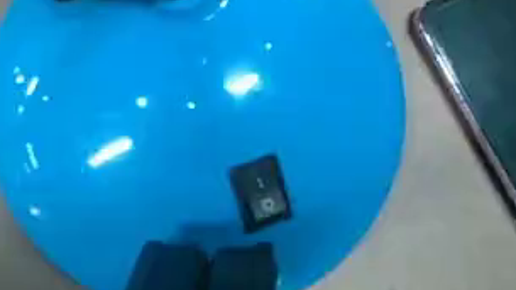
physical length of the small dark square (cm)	1.9
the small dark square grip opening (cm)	1.3
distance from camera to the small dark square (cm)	18.4
